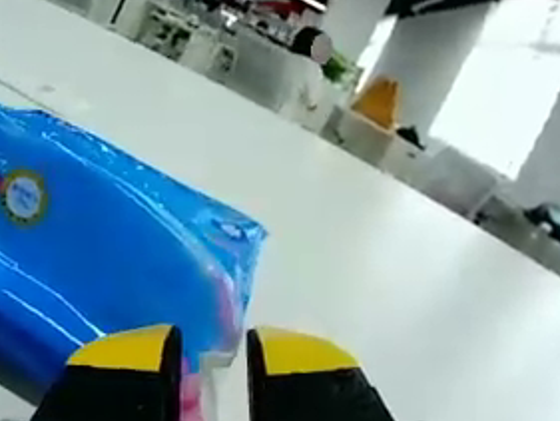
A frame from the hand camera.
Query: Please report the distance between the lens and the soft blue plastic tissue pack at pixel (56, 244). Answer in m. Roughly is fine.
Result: 0.1
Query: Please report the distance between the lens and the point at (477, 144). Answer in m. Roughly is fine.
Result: 2.6
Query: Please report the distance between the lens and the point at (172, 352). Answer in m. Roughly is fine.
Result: 0.1
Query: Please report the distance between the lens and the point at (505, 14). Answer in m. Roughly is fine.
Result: 2.7
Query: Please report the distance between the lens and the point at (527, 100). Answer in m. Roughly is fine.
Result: 2.3
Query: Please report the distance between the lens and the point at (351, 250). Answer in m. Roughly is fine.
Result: 0.4
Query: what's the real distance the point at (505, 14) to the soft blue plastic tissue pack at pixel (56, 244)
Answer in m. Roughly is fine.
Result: 3.6
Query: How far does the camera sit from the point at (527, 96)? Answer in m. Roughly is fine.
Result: 2.3
